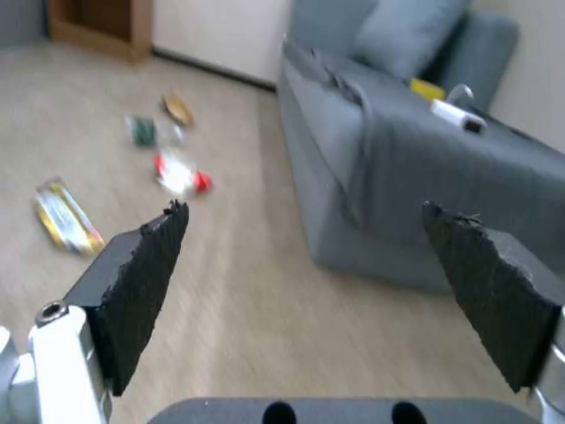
depth from camera for pixel (465, 182)
A. 5.9 cm
B. 12.6 cm
C. 57.6 cm
D. 27.0 cm
=> C. 57.6 cm
Can you tell me which is farther away, pixel (390, 237) or pixel (226, 91)?
A. pixel (390, 237)
B. pixel (226, 91)
=> B. pixel (226, 91)
Is pixel (58, 111) more in the foreground than pixel (220, 234)?
A. No
B. Yes
=> A. No
How much distance separates the camera from pixel (3, 185)?
A. 61.0 cm
B. 94.8 cm
C. 228.7 cm
D. 147.2 cm
=> A. 61.0 cm
how far apart pixel (58, 111) and pixel (390, 237)
A. 105.9 cm
B. 55.1 cm
=> A. 105.9 cm
What is the depth value of pixel (435, 141)?
A. 122.7 cm
B. 82.2 cm
C. 55.0 cm
=> C. 55.0 cm
